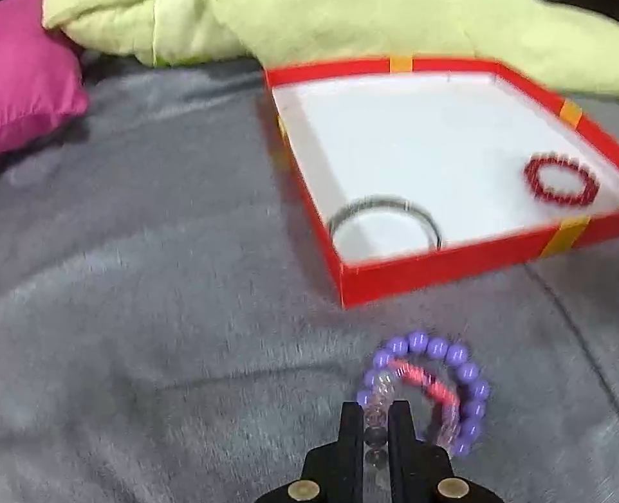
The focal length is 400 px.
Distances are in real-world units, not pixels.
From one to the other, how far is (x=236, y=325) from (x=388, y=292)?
0.07m

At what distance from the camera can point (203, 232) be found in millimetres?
234

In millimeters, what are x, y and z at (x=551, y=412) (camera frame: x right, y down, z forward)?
(105, 69, 138)

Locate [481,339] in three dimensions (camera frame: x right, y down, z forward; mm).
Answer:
(80, 40, 169)

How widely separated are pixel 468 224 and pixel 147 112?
364 mm

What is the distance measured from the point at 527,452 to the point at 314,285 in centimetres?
12.8

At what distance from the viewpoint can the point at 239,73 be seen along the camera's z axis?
1.345 ft

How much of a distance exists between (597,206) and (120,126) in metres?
0.46

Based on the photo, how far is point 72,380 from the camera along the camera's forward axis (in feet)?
0.56

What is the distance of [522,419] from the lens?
0.14 metres

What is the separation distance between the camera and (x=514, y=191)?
240 mm

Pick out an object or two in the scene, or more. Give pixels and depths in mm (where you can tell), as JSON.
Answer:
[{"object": "bed", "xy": [112, 353], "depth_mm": 179}, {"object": "clear bracelet", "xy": [379, 408]}]

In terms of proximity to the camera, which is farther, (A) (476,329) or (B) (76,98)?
(B) (76,98)

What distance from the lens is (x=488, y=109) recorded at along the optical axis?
331mm

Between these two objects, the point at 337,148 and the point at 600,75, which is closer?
the point at 337,148

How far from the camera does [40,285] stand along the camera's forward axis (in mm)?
218

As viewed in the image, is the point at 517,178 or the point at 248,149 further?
the point at 248,149

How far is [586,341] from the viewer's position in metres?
0.16
